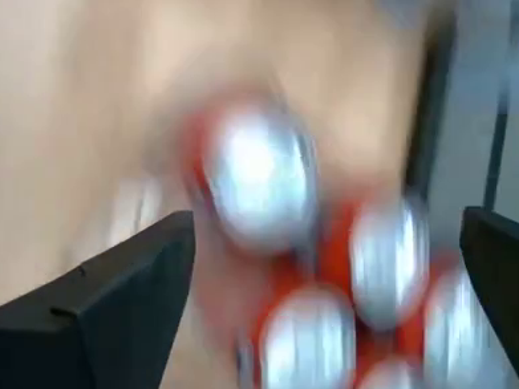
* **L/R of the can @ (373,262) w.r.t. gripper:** right
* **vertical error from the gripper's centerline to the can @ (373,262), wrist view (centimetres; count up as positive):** -7
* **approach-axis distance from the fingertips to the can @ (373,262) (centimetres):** 10
